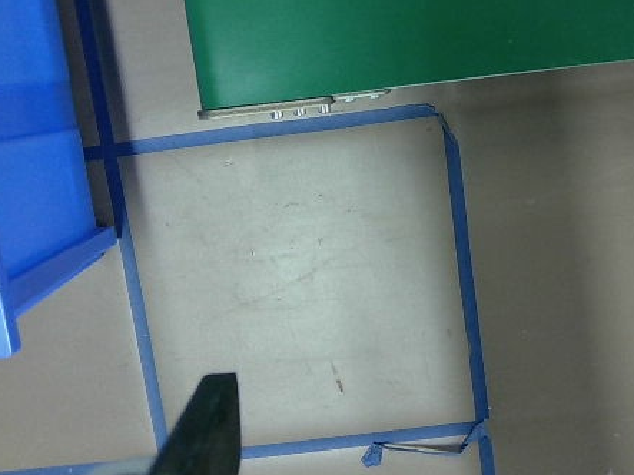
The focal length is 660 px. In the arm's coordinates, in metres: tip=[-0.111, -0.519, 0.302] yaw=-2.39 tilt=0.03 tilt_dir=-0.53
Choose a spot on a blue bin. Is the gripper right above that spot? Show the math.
Blue bin: at (15, 225)
Where the gripper would land: (420, 191)
Error right in the picture ≈ -0.229 m
Error up in the picture ≈ 0.002 m
Picture right, in the arm's axes = (cos(yaw), sin(yaw)) = (cos(-2.39), sin(-2.39)) = (-0.731, -0.683)
Picture up, in the arm's axes = (-sin(yaw), cos(yaw)) = (0.683, -0.731)
Move = error right × picture right + error up × picture up = -0.229 × (-0.731, -0.683) + 0.002 × (0.683, -0.731) = (0.169, 0.155) m
Target = tip + move = (-0.111, -0.519) + (0.169, 0.155) = (0.058, -0.364) m
Length of the move = √(0.169² + 0.155²) = 0.229 m
Lined up (within 0.02 m)? 0.229 ≥ 0.02, so no
